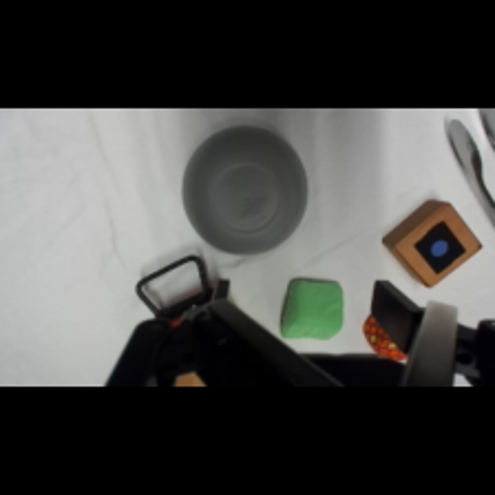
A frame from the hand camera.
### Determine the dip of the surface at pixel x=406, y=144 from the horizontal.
Approx. 0°

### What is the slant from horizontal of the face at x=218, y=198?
Approx. 4°

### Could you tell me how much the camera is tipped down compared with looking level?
Approx. 75°

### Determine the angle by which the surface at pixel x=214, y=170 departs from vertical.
Approx. 51°

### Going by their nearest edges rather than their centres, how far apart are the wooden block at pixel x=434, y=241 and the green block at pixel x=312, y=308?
Approx. 84 mm

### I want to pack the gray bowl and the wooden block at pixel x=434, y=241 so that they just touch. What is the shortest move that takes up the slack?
Approx. 128 mm

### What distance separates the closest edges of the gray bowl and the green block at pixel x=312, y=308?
Approx. 72 mm

